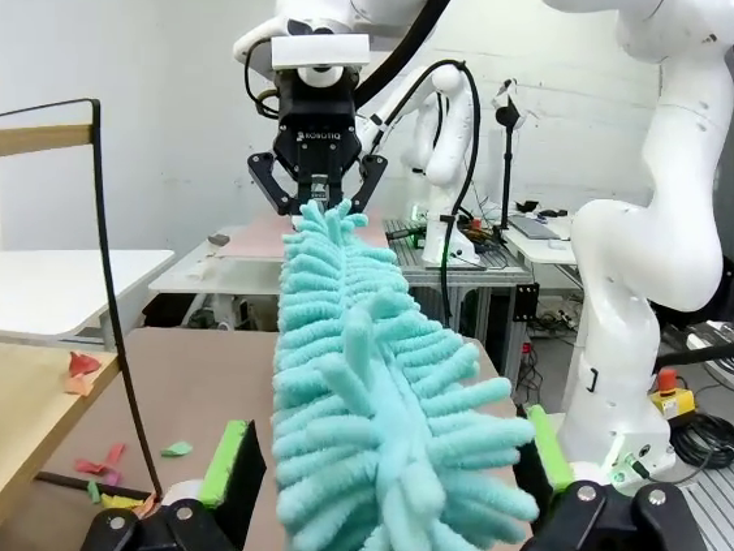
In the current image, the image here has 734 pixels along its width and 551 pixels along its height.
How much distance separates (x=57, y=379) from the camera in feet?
0.937

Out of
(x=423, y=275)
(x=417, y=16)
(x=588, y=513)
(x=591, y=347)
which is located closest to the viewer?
(x=588, y=513)

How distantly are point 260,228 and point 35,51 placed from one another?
1.239 m

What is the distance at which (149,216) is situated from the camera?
107.99 inches

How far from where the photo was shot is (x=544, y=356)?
2574 millimetres

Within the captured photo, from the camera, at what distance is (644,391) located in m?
0.558

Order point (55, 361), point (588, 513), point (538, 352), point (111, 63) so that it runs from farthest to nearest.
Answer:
point (538, 352) > point (111, 63) > point (55, 361) > point (588, 513)

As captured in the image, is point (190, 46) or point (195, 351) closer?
point (195, 351)

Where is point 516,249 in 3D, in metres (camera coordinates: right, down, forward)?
(0.592, -0.107, 1.800)

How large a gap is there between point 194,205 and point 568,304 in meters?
2.802

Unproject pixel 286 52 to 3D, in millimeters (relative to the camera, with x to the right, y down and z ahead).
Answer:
(-59, -166, 319)

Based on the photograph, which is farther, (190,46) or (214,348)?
(190,46)

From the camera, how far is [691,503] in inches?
20.35

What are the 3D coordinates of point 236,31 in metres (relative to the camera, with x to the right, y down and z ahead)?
(-0.851, -1.613, 2.736)

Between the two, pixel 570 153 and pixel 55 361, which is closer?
pixel 55 361

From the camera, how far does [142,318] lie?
2431 millimetres

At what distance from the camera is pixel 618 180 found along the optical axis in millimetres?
3199

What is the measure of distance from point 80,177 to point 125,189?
20.07 inches

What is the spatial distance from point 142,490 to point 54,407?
185 mm

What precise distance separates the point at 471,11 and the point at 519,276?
2119 millimetres

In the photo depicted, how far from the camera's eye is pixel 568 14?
9.196 ft

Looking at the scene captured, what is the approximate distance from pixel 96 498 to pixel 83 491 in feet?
0.071

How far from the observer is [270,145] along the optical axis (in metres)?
2.986
